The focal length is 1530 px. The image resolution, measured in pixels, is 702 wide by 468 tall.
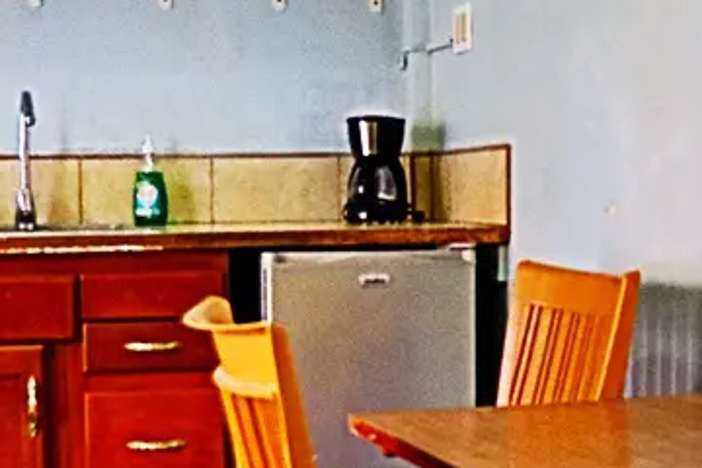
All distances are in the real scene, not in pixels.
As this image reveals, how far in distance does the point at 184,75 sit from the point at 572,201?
1270 millimetres

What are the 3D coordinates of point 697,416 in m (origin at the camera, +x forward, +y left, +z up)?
(2.06, -0.46, -0.24)

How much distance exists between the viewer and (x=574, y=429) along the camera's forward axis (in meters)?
1.90

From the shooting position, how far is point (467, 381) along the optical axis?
3.29 metres

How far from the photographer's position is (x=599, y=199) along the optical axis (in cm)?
290

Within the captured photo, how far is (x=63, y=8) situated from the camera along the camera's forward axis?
381cm

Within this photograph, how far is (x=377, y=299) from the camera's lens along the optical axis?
323 cm

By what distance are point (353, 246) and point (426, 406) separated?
0.37m

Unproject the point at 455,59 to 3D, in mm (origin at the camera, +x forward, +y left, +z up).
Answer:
(3717, -250, 421)

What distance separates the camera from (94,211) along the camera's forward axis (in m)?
3.83

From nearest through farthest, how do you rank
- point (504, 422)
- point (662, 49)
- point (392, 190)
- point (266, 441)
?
1. point (266, 441)
2. point (504, 422)
3. point (662, 49)
4. point (392, 190)

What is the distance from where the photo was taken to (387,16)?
4.02 m

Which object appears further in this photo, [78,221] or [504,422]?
[78,221]

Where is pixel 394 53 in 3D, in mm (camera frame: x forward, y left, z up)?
(4020, -114, 472)

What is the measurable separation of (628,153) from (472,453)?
1.16 metres

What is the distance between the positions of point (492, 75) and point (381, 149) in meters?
0.36

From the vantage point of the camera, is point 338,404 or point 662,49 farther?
point 338,404

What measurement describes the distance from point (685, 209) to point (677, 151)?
10 centimetres

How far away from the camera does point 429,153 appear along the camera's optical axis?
3913mm

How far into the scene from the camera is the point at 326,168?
398 cm

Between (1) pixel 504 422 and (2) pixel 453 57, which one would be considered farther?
(2) pixel 453 57

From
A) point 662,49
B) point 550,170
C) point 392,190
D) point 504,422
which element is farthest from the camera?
point 392,190

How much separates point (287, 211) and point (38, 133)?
0.67 meters
